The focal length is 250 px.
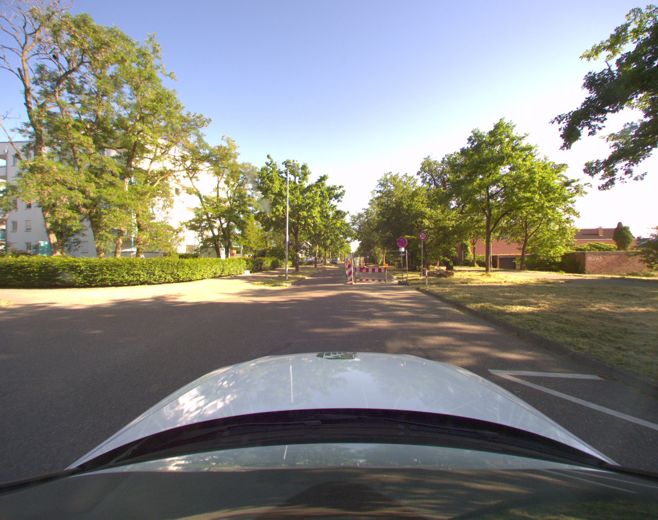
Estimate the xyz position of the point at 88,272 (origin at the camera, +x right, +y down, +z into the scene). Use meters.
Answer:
(-12.84, 0.74, 12.90)

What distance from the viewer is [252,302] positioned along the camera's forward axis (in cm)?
935

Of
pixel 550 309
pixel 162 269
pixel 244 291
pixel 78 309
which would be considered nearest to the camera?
pixel 550 309

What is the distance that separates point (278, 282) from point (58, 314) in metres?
9.96

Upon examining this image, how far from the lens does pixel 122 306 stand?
9.21m

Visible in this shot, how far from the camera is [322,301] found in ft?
29.6

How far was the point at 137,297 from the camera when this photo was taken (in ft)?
35.5

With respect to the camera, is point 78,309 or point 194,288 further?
point 194,288

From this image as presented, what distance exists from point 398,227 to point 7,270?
85.4 feet

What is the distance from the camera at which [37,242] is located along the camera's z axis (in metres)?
30.6

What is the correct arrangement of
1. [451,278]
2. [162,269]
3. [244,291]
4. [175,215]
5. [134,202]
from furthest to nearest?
[175,215] > [134,202] > [451,278] > [162,269] > [244,291]

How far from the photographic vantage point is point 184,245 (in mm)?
36462

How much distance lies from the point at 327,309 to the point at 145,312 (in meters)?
5.91

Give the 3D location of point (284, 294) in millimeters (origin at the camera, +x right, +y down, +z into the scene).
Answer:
(-2286, 1672, 11562)

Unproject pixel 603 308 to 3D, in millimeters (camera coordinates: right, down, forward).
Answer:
(6752, 1243, 6156)

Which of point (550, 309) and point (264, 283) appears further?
point (264, 283)

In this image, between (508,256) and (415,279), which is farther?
(508,256)

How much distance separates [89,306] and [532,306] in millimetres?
14800

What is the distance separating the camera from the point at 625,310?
19.4 feet

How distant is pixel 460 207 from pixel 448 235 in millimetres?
10119

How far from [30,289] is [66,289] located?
7.44 feet

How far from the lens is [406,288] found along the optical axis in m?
13.1

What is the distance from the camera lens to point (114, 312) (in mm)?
7829
